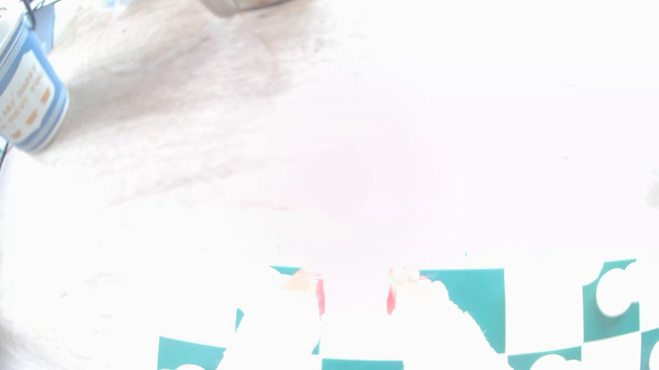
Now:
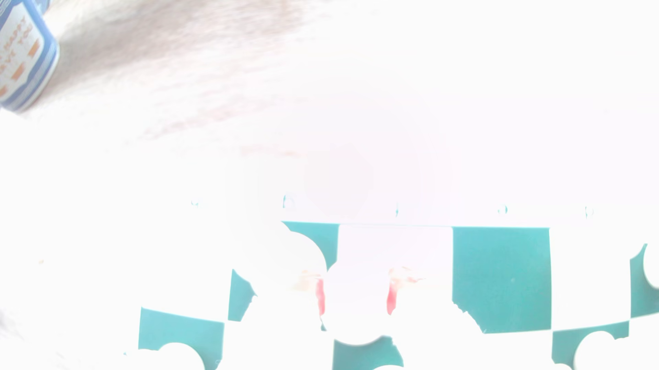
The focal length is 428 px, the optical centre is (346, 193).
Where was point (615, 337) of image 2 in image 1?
[567, 359]
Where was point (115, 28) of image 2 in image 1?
[122, 80]
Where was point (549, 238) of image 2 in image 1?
[504, 277]
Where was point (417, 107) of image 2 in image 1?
[391, 166]
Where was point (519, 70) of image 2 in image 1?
[484, 126]
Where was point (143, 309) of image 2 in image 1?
[160, 337]
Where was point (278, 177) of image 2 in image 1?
[273, 228]
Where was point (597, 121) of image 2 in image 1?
[556, 169]
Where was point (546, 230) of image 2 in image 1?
[501, 271]
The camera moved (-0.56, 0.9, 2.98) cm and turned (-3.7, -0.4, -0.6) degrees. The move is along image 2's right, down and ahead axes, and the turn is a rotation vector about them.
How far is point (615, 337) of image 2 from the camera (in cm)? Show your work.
In image 1: (567, 359)
Lens distortion: too large to triangulate
Estimated depth ≈ 11.8 cm
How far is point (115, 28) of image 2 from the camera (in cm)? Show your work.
In image 1: (122, 80)
Lens distortion: too large to triangulate
Estimated depth ≈ 20.3 cm
